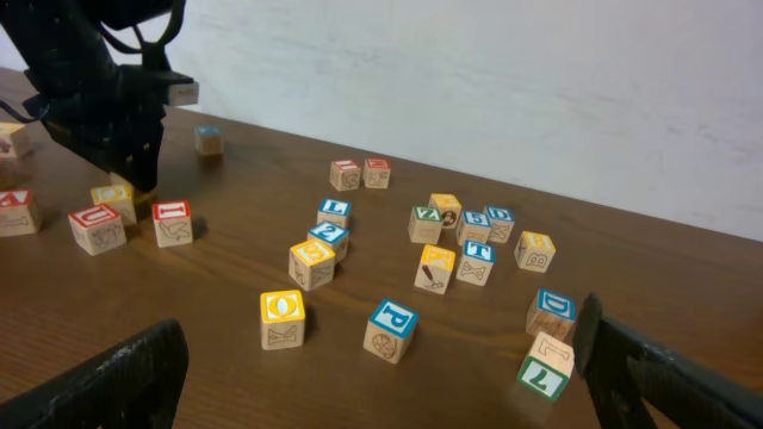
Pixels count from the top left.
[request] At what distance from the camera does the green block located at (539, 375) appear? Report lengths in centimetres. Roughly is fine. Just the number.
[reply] 28
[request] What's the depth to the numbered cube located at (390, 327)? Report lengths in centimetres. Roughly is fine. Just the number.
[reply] 28
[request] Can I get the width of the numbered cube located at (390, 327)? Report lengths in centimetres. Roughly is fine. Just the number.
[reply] 3
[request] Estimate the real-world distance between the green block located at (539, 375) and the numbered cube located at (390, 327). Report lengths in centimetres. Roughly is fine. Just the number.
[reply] 12
